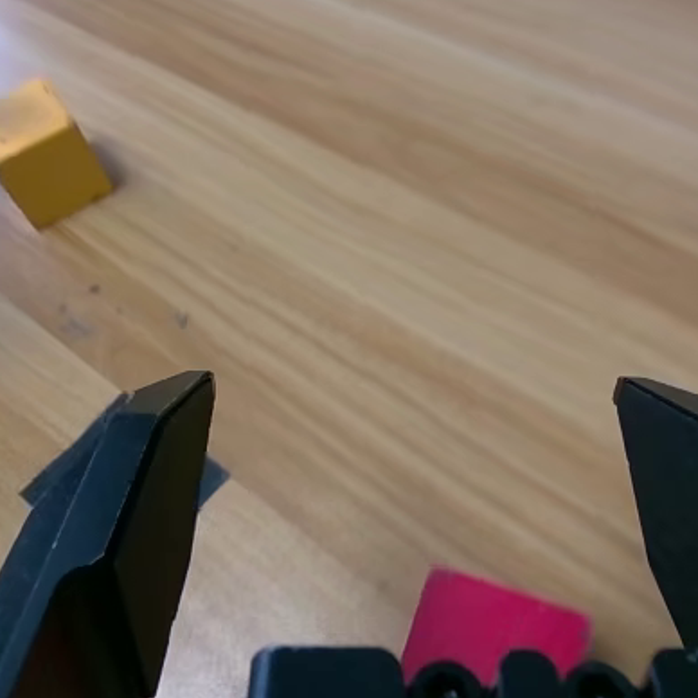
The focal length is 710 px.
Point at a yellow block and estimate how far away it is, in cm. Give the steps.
Location: (27, 135)
Opposite edges: (4, 98), (71, 211)
Apparent span = √((71 - 4)² + (211 - 98)²) = 131 px
True span ≈ 5.7 cm
Distance from the camera = focal length · true span / apparent span = 710 · 5.7 / 131 = 30.9 cm
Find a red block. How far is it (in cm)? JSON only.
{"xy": [470, 621], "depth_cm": 18.0}
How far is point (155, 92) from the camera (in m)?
0.38
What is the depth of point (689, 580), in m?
0.10
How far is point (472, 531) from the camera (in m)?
0.22
